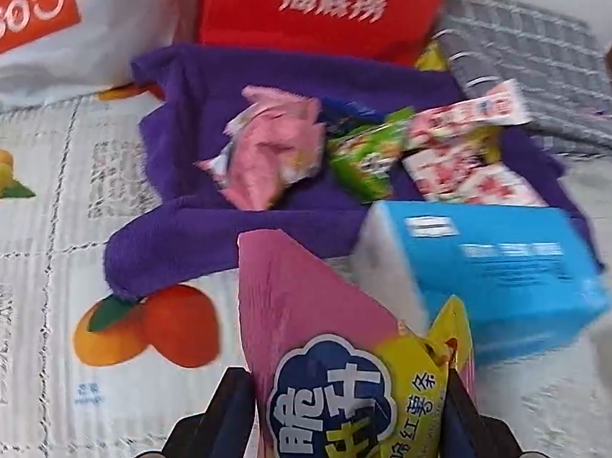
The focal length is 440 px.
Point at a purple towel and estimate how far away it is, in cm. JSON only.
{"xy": [186, 239], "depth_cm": 22.9}
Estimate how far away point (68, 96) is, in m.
0.309
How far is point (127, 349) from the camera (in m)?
0.209
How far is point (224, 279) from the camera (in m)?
0.253
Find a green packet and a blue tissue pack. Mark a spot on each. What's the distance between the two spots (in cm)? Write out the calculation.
Green packet: at (362, 157), depth ≈ 28.5 cm
Blue tissue pack: at (526, 277), depth ≈ 23.7 cm
Difference across the image ≈ 12.0 cm
Depth difference = 28.5 − 23.7 = 4.8 cm
Straight-line distance = √(difference across the image² + depth difference²) = √(12.0² + 4.8²) = 12.9 cm
